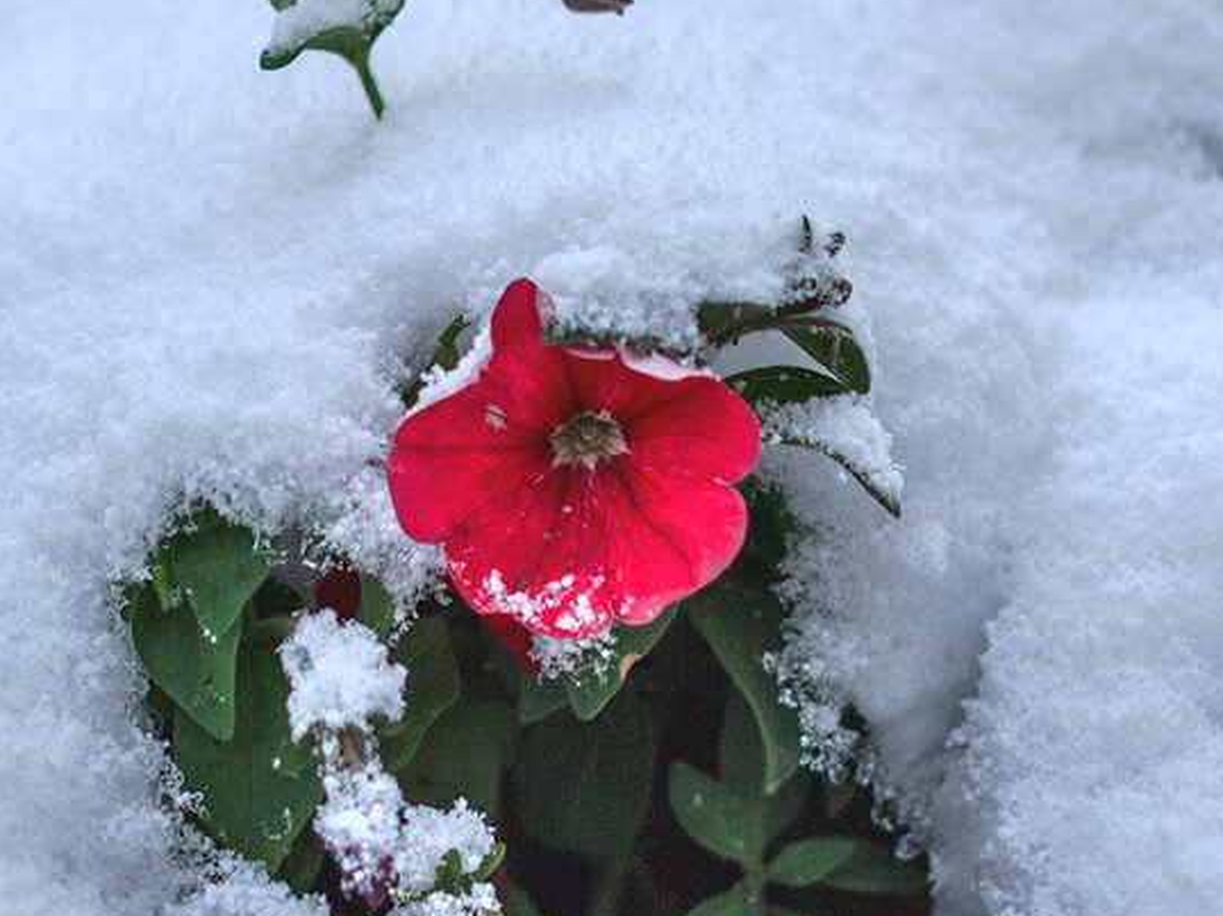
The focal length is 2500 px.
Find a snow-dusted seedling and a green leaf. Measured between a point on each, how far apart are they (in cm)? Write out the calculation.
Snow-dusted seedling: at (569, 760), depth ≈ 43.8 cm
Green leaf: at (251, 764), depth ≈ 40.6 cm
Difference in the image plane ≈ 5.0 cm
Depth difference = 43.8 - 40.6 = 3.2 cm
Straight-line distance = √(difference in the image plane² + depth difference²) = √(5.0² + 3.2²) = 5.9 cm
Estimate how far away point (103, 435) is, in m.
0.415
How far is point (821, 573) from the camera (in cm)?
43.1
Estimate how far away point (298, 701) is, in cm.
40.3
